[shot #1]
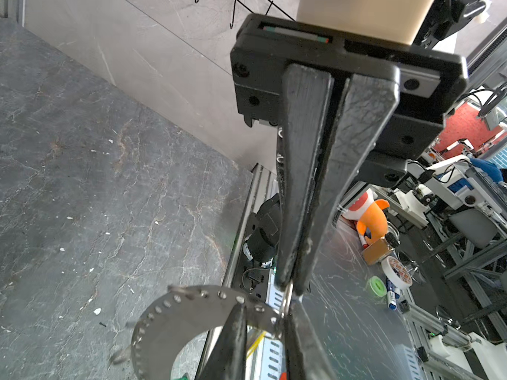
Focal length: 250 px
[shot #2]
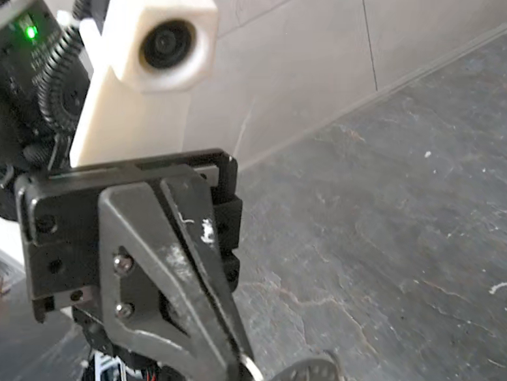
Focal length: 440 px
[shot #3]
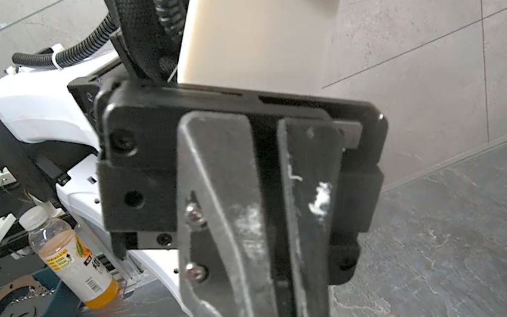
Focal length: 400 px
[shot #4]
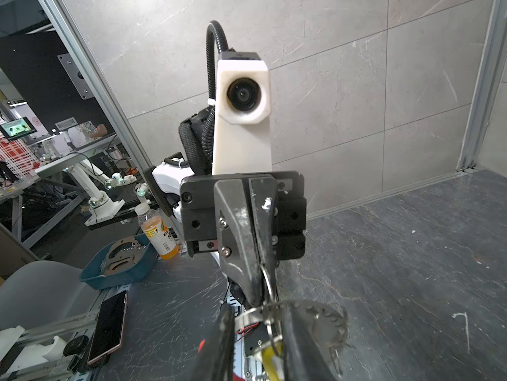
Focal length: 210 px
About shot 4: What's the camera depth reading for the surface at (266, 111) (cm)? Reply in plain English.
About 14.6 centimetres.
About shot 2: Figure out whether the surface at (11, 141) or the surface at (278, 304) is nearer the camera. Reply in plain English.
Closer: the surface at (11, 141)
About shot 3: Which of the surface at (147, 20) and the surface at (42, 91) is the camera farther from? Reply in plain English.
The surface at (42, 91) lies farther out.
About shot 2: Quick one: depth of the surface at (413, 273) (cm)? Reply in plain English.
Estimated at 50.8 centimetres.
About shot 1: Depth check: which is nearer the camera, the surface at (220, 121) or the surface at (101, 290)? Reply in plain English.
It's the surface at (101, 290).
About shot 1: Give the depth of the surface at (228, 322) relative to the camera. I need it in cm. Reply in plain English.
8.3 centimetres.
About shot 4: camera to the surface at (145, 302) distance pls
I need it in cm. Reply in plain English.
61.7 centimetres.
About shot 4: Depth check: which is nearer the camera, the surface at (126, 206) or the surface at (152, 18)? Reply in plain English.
The nearer one is the surface at (152, 18).
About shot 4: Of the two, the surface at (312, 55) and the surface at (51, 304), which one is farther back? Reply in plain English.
I think the surface at (51, 304).
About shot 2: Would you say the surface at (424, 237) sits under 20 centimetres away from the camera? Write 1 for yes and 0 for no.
0
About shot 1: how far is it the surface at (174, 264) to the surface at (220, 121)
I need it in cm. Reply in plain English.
approx 42.9 centimetres
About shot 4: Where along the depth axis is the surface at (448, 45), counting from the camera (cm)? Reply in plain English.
Somewhere near 56.9 centimetres.
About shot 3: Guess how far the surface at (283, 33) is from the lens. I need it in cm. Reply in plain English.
Close to 13.4 centimetres.
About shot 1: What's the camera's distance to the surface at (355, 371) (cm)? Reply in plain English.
Somewhere near 48.0 centimetres.
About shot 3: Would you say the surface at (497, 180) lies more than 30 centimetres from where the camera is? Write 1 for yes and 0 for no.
1
